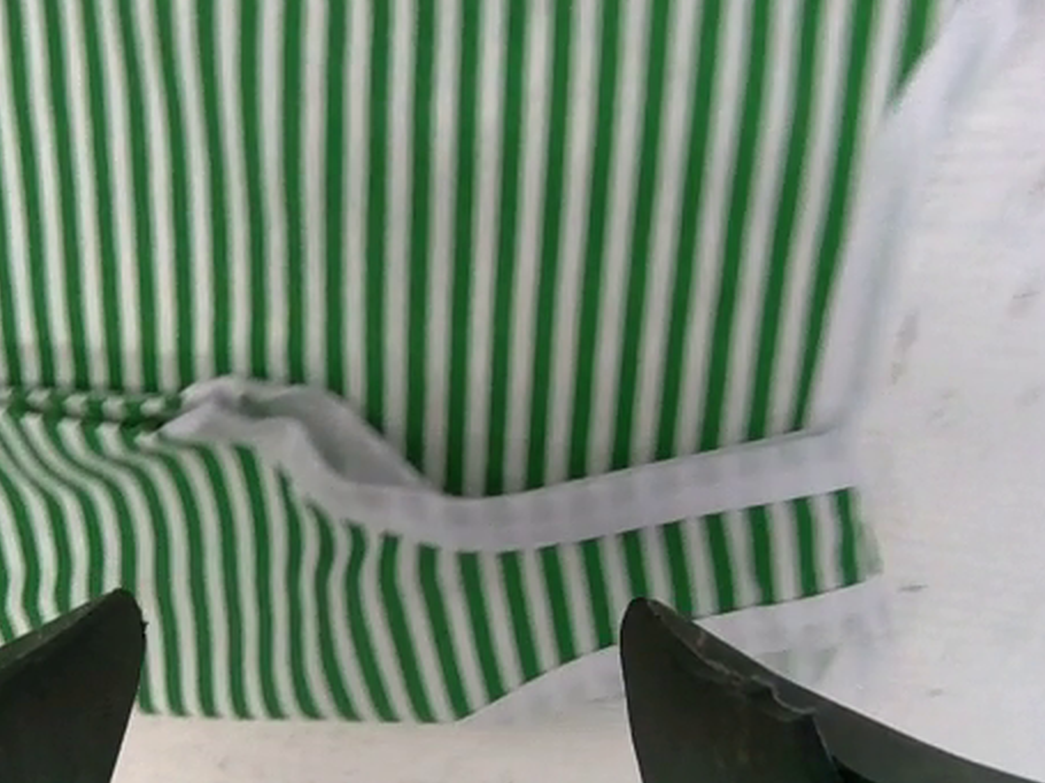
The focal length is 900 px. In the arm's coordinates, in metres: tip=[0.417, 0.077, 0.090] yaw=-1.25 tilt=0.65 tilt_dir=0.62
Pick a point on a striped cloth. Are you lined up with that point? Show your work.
Striped cloth: at (515, 207)
Going straight down, the gripper lands at: (458, 505)
Offset right in the picture ≈ 0.011 m
Offset up in the picture ≈ 0.069 m
Picture right, in the arm's axes = (cos(yaw), sin(yaw)) = (cos(-1.25), sin(-1.25)) = (0.315, -0.949)
Picture up, in the arm's axes = (-sin(yaw), cos(yaw)) = (0.949, 0.315)
Move = offset right * picture right + offset up * picture up = 0.011 * (0.315, -0.949) + 0.069 * (0.949, 0.315) = (0.069, 0.011) m
New position = tip + move = (0.417, 0.077) + (0.069, 0.011) = (0.486, 0.088) m
Distance to move = sqrt(0.069^2 + 0.011^2) = 0.070 m
Lined up (within 0.02 m)? 0.070 >= 0.02, so no
